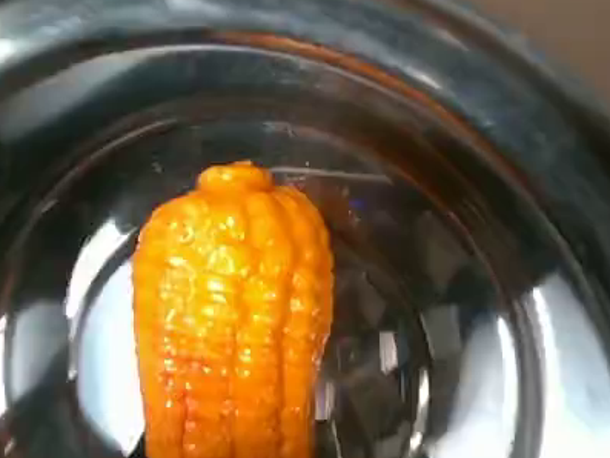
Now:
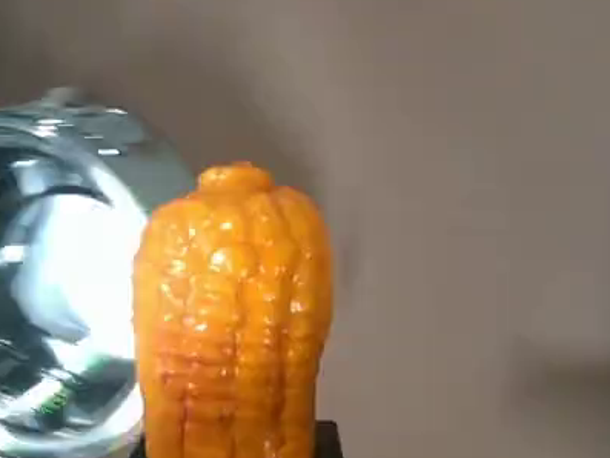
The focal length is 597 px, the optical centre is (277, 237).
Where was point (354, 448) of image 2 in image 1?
out of view
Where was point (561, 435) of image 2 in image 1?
out of view
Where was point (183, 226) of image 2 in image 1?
moved
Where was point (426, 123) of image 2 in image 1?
out of view
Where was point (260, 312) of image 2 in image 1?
moved
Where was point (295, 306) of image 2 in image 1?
moved
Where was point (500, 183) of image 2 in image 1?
out of view
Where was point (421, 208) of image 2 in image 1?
out of view
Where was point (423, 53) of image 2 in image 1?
out of view
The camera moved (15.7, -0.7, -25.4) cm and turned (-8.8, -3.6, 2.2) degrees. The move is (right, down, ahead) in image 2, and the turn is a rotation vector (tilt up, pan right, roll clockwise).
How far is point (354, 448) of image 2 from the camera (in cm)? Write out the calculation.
In image 1: out of view, so can't triangulate
Depth by eye: about 51.5 cm
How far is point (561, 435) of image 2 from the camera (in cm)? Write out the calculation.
In image 1: out of view, so can't triangulate
Depth by eye: about 47.7 cm
